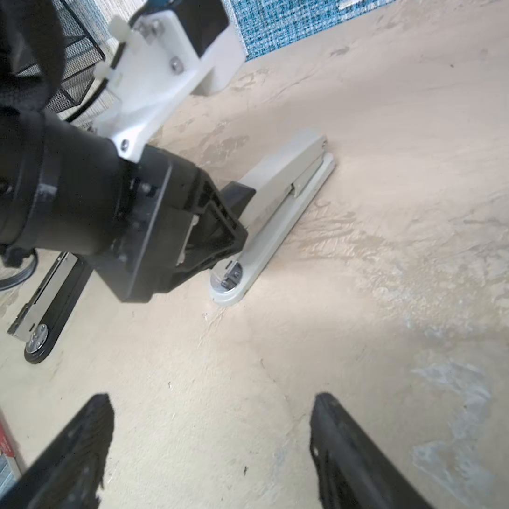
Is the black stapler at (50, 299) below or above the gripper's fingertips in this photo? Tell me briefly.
In the photo, the black stapler at (50, 299) is above the gripper's fingertips.
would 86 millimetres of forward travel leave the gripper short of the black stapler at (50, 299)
Yes.
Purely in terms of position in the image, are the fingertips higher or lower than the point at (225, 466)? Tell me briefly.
In the image, the fingertips appear higher than the point at (225, 466).
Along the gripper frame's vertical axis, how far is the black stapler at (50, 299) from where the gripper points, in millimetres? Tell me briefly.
Go 118 millimetres down.
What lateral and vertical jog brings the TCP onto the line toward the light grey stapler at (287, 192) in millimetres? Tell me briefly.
Correction is 62 millimetres to the right and 5 millimetres up.
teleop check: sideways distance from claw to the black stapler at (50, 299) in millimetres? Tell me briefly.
Probably 166 millimetres to the left.
